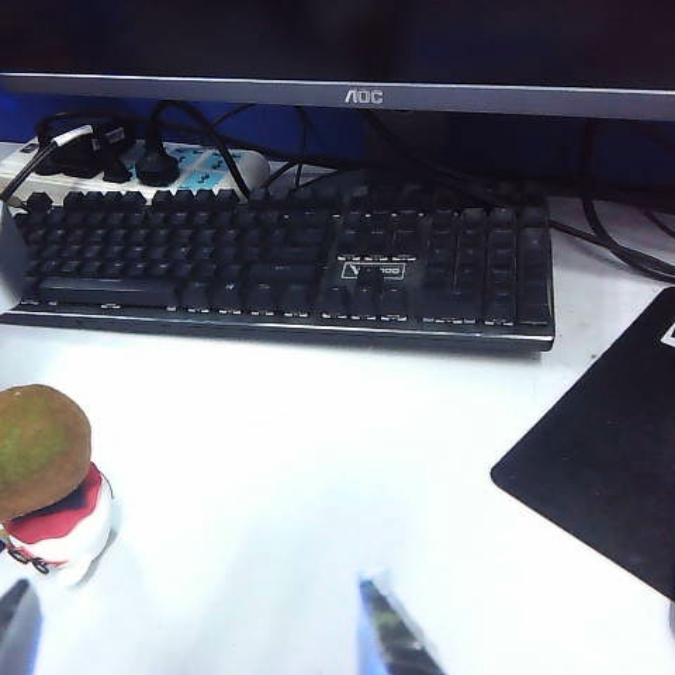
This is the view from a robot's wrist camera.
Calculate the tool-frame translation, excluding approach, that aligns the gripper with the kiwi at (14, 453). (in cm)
9.9 to the left, 10.9 down
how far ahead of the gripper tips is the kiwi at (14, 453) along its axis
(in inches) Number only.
5.8
